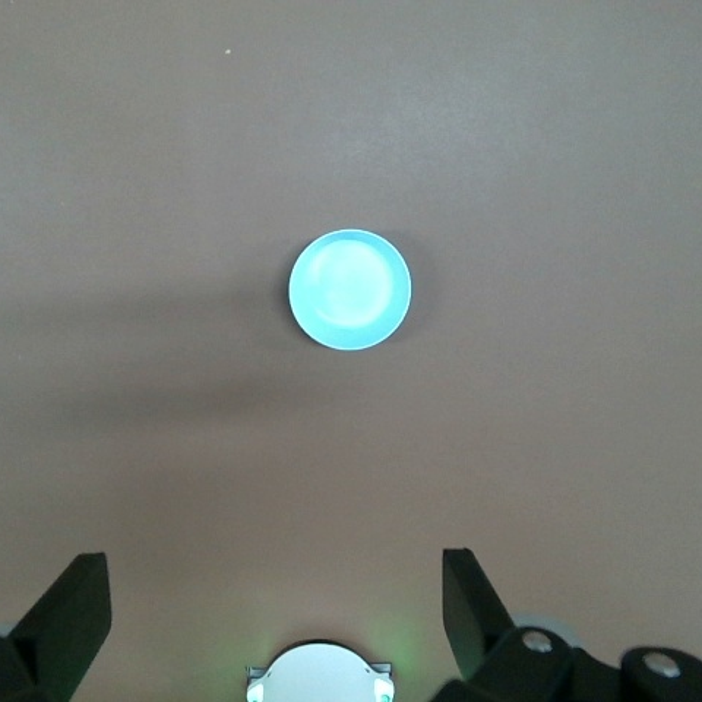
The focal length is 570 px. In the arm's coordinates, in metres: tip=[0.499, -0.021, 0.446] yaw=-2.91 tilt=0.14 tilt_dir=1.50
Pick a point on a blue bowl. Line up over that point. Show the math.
Blue bowl: at (347, 288)
Going straight down, the gripper lands at: (317, 304)
Offset right in the picture ≈ 0.031 m
Offset up in the picture ≈ 0.015 m
Picture right, in the arm's axes = (cos(yaw), sin(yaw)) = (cos(-2.91), sin(-2.91)) = (-0.973, -0.230)
Picture up, in the arm's axes = (-sin(yaw), cos(yaw)) = (0.230, -0.973)
Move = offset right × picture right + offset up × picture up = 0.031 × (-0.973, -0.230) + 0.015 × (0.230, -0.973) = (-0.027, -0.022) m
New position = tip + move = (0.499, -0.021) + (-0.027, -0.022) = (0.472, -0.043) m
Length of the move = √((-0.027)² + (-0.022)²) = 0.035 m
Lined up already (within 0.02 m)? 0.035 ≥ 0.02, so no
